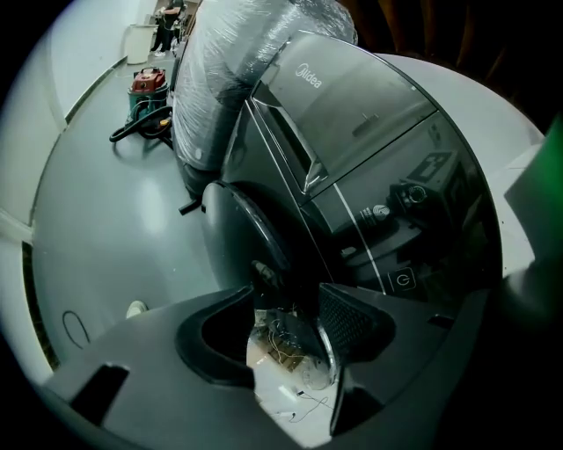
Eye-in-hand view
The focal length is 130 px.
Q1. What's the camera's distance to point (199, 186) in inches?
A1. 25 in

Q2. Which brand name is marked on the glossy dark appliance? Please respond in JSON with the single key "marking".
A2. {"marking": "Midea"}

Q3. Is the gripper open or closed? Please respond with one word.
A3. Open

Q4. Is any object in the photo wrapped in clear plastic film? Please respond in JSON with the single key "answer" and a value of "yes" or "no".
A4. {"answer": "yes"}

